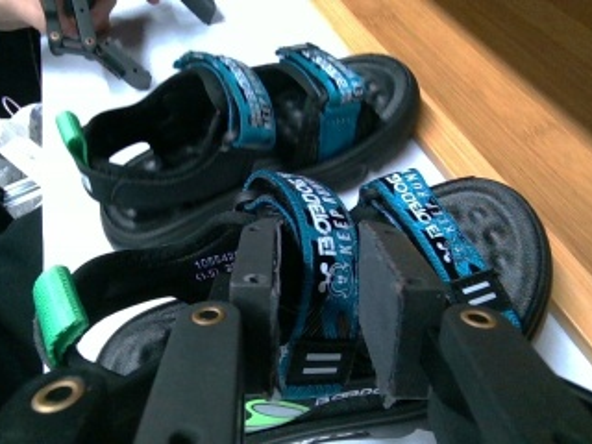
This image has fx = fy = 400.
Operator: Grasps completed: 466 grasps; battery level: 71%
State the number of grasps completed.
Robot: 466 grasps have been completed.
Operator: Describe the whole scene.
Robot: A pair of black sandals with blue patterned straps and green heel tabs sits on a white surface beside a wooden edge. A dark gripper in the foreground has its jaws around a strap of the nearer sandal. Another dark gripper-like device and part of a hand can be seen at the top left.
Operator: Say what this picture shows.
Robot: A dark gripper is closing on a blue strap of one of two black sandals lying on a white surface.
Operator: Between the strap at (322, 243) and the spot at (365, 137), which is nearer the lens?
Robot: the strap at (322, 243)
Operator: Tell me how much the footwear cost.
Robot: Can't tell from a photo.
